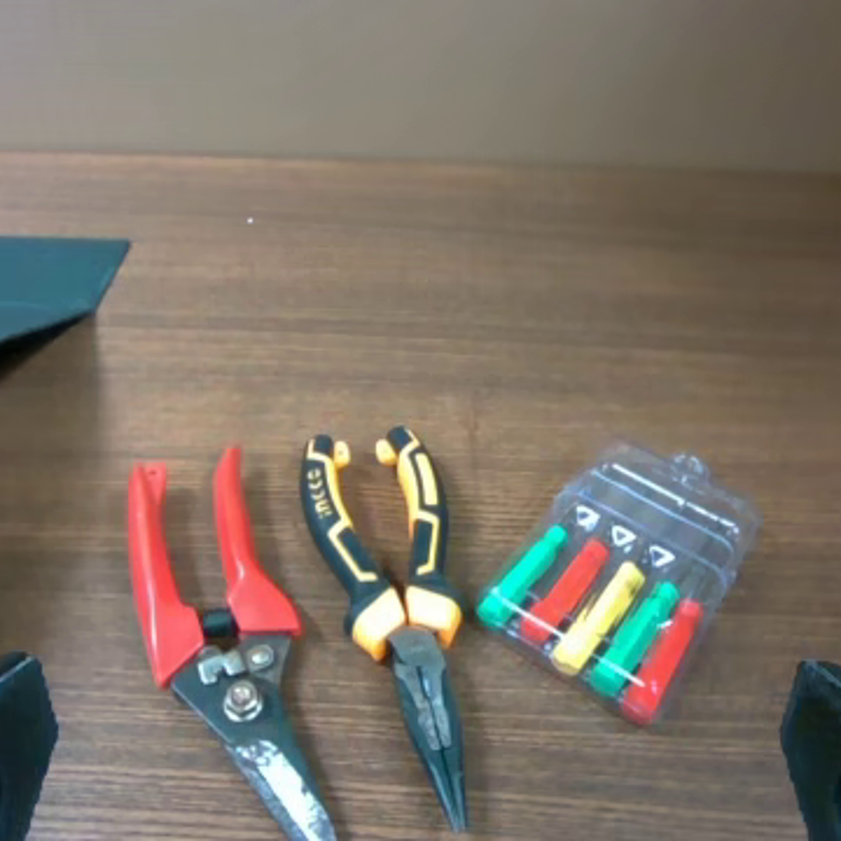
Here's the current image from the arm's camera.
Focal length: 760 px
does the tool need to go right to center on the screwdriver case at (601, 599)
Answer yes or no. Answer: Yes
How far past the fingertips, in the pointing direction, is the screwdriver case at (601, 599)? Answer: About 154 millimetres
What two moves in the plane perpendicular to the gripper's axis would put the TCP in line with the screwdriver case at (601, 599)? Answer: Right: 65 millimetres, down: 104 millimetres
